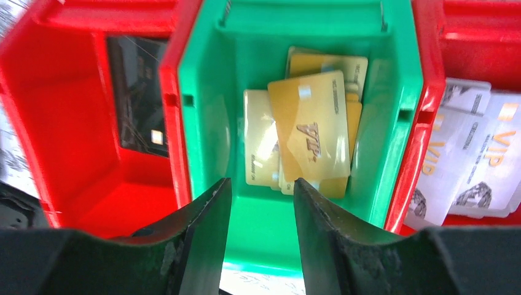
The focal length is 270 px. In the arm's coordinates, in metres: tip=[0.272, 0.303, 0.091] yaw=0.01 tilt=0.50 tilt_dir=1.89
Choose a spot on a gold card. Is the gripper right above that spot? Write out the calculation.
Gold card: pixel (261, 147)
Spot straight below the gripper: (276, 139)
Error right in the image: about -0.013 m
Error up in the image: about -0.009 m
Image right, in the arm's axes = (cos(yaw), sin(yaw)) = (cos(0.01), sin(0.01)) = (1.000, 0.010)
Image up, in the arm's axes = (-sin(yaw), cos(yaw)) = (-0.010, 1.000)
Move = error right * image right + error up * image up = -0.013 * (1.000, 0.010) + (-0.009) * (-0.010, 1.000) = (-0.013, -0.009) m
Goal = tip + move = (0.272, 0.303) + (-0.013, -0.009) = (0.259, 0.294) m
Distance to move = sqrt((-0.013)^2 + (-0.009)^2) = 0.016 m
Lined up (within 0.02 m)? 0.016 < 0.02, so yes
